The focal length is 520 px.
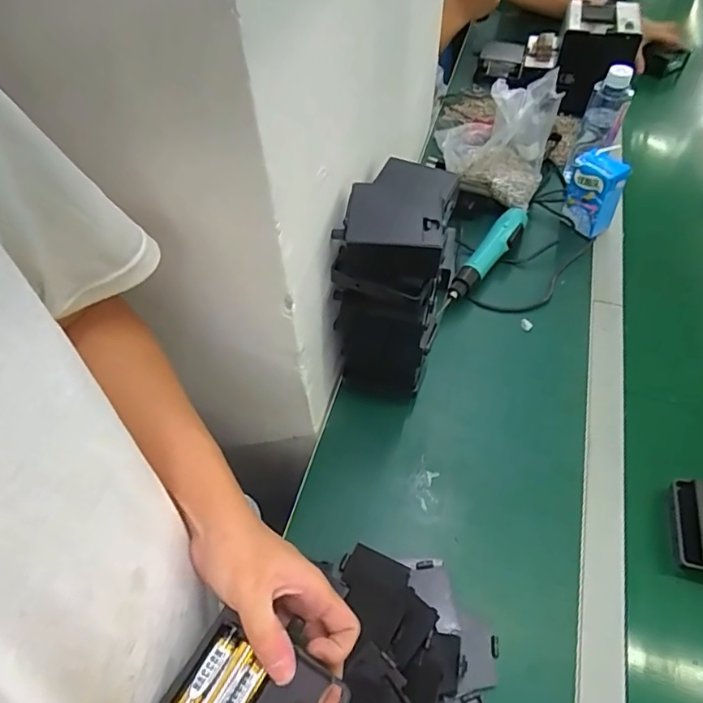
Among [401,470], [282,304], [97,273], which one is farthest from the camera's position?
[401,470]

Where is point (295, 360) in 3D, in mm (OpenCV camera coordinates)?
(-54, 9, 500)

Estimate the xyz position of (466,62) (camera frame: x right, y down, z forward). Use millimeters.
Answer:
(251, -630, 1129)

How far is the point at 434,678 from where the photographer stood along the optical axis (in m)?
0.449

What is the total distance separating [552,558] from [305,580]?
0.309m

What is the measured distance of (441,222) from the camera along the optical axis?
18.52 inches

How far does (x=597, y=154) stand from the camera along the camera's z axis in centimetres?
75.4

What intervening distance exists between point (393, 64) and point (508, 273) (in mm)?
380

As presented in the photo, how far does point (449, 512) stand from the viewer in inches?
22.03

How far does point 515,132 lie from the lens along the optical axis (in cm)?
80.1

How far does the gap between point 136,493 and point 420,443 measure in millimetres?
353

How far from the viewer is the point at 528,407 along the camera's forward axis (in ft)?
2.104

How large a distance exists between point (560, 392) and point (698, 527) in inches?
7.83

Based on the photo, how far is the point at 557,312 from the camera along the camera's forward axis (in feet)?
2.370

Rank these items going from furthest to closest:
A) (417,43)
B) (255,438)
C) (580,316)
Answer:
1. (417,43)
2. (580,316)
3. (255,438)

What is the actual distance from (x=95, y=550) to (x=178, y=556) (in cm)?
7.6

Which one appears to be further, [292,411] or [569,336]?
[569,336]

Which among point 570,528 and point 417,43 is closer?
point 570,528

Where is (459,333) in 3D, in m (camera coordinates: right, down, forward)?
(0.146, -0.025, 0.704)

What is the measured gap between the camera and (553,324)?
0.708 meters

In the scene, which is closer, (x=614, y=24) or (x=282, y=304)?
(x=282, y=304)

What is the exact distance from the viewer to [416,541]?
0.537m

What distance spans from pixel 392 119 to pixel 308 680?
2.859 ft
